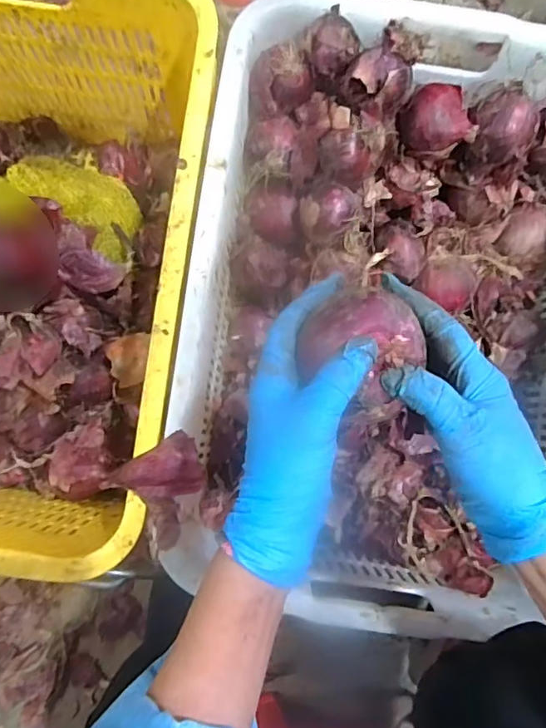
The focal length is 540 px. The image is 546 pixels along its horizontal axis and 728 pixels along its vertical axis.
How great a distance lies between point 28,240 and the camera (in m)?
0.68

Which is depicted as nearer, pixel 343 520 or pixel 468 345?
pixel 468 345

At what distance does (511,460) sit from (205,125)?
0.43 metres

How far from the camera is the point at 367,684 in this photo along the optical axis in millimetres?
765

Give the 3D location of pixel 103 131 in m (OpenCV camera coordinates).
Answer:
(-0.249, -0.338, 0.815)

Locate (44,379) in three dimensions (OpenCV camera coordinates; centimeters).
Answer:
(-27.6, 2.1, 65.0)

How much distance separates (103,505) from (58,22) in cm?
56.7

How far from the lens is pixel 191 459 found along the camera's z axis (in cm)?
48.2

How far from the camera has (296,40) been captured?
56.1 centimetres

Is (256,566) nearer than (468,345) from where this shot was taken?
Yes

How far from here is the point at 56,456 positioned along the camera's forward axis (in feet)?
2.16

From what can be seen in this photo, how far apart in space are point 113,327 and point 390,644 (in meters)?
0.60

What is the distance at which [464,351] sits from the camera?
33.1 cm

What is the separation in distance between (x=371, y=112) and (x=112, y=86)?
36.6 centimetres

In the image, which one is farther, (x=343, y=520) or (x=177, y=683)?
(x=343, y=520)

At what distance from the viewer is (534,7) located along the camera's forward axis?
91.1 cm

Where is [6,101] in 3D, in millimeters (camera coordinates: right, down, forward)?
(-378, -368, 788)

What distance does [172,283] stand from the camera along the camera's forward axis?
1.709 feet

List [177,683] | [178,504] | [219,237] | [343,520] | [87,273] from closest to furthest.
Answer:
[177,683], [178,504], [219,237], [343,520], [87,273]

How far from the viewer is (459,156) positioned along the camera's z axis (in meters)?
0.66

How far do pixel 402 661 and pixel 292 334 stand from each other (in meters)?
0.64

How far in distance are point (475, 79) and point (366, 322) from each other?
459 millimetres

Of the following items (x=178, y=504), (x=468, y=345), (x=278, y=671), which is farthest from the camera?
(x=278, y=671)
